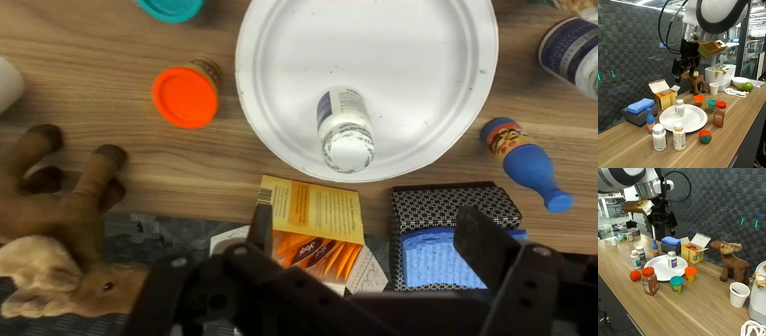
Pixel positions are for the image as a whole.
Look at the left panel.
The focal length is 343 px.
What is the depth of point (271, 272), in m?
0.098
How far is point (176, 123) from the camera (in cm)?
29.1
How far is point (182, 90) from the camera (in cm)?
27.6
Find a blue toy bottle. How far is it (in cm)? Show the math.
Location: (528, 160)
Edge pixels: (513, 180), (543, 149)
Span in the image = √((543 - 513)² + (180 - 149)²) = 43 px
Actual span ≈ 3.4 cm
Depth = focal length × actual span / span in the image = 343 × 3.4 / 43 = 27.1 cm
